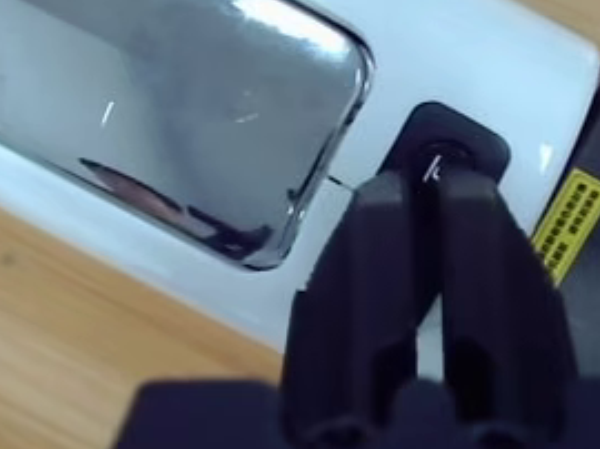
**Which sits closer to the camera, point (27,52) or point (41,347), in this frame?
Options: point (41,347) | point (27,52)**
point (27,52)

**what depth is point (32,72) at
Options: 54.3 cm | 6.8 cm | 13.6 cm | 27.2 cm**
13.6 cm

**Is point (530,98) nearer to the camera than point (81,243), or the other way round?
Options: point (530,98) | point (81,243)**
point (530,98)

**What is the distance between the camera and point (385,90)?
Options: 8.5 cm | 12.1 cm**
12.1 cm

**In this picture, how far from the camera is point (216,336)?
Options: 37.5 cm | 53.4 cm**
37.5 cm

